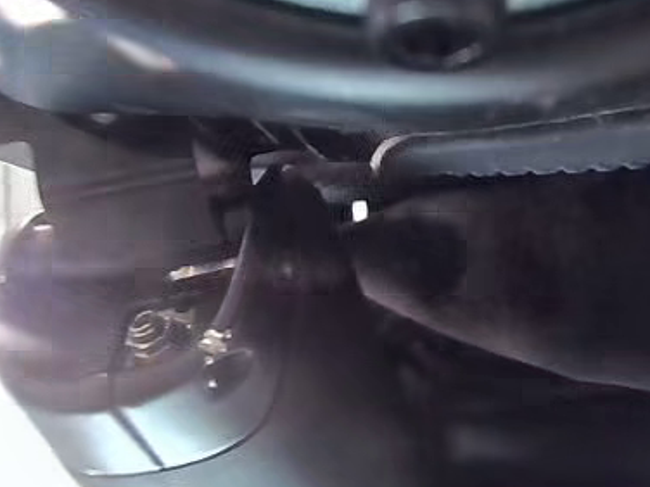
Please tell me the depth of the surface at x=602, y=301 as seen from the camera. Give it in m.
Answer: 0.078 m
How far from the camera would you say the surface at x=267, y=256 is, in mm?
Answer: 70 mm
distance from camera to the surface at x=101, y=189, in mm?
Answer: 71 mm
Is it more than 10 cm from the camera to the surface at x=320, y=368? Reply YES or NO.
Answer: NO
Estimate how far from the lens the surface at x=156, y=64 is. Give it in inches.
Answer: 2.0 in
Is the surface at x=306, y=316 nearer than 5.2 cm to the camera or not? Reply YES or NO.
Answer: NO
